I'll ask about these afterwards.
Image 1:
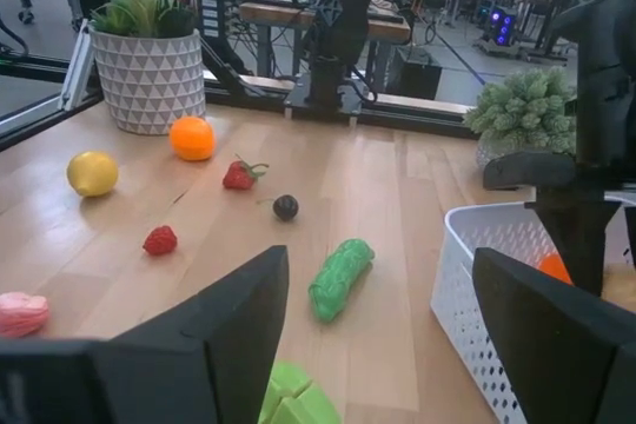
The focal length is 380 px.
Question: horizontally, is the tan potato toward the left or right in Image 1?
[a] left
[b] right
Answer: b

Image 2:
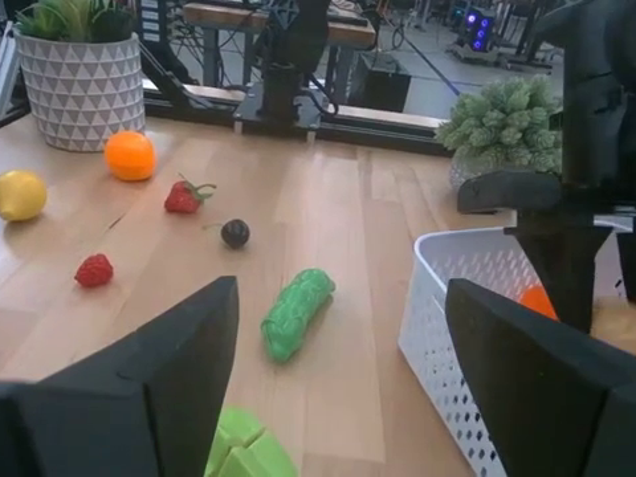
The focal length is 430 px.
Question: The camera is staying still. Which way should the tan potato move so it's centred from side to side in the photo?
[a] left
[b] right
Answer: a

